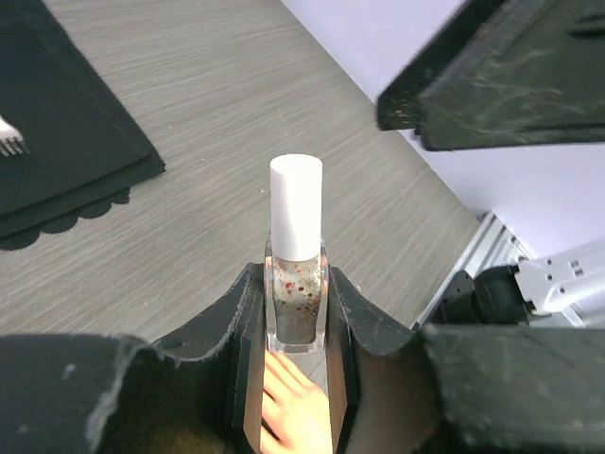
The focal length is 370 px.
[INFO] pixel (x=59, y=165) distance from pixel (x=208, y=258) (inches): 8
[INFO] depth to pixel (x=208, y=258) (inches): 17
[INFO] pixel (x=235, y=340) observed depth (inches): 3
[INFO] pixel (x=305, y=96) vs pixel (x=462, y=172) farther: pixel (x=462, y=172)
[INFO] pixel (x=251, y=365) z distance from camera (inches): 4
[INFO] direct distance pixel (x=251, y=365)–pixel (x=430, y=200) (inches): 26
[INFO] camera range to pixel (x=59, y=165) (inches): 16
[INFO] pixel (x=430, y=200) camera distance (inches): 28
